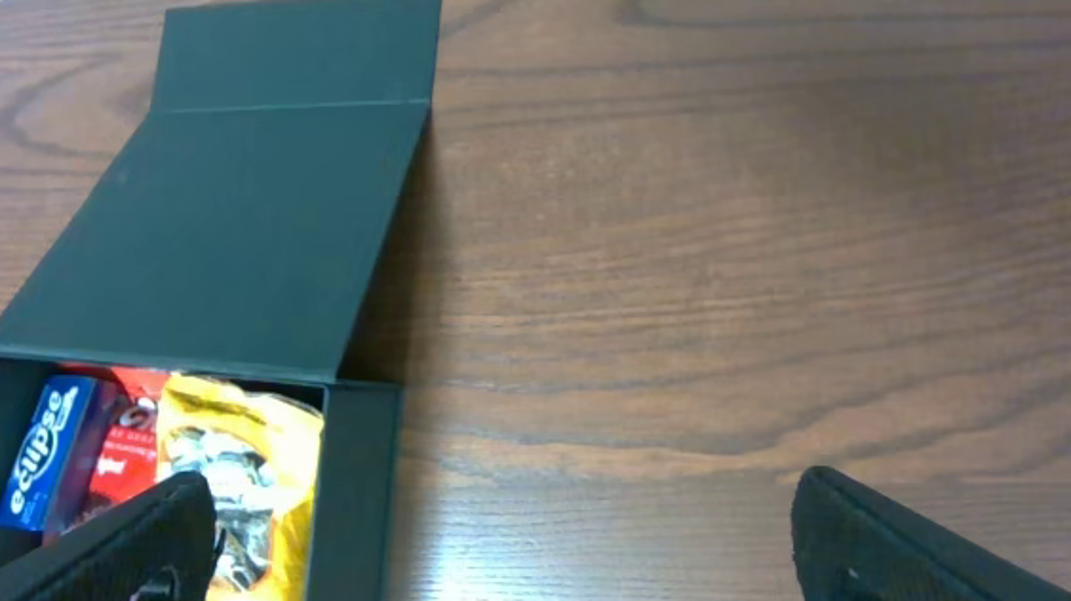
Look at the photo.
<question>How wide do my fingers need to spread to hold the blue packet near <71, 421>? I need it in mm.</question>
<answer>39</answer>
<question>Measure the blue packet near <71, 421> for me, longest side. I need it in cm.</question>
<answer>7.8</answer>
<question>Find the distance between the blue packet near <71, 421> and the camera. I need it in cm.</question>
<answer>31.7</answer>
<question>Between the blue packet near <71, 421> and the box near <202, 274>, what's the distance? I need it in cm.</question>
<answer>10.4</answer>
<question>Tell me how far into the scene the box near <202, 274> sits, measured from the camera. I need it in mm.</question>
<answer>313</answer>
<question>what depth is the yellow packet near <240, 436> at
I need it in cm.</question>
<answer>28.6</answer>
